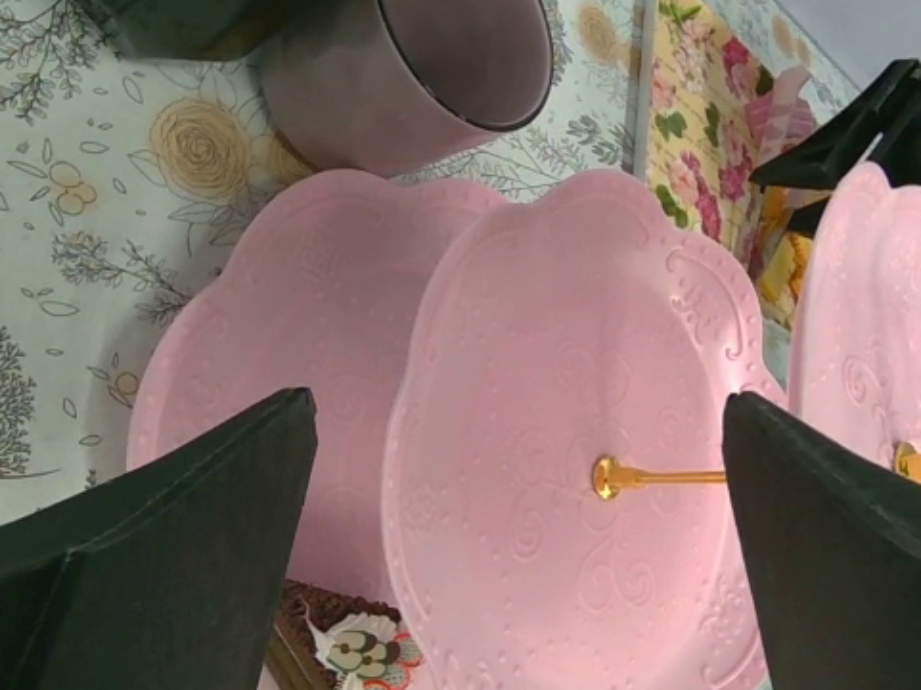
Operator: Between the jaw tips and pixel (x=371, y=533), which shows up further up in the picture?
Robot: the jaw tips
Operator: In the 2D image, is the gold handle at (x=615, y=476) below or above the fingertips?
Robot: below
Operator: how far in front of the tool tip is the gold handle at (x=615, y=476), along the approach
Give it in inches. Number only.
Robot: 1.8
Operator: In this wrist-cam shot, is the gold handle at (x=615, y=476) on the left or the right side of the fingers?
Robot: right
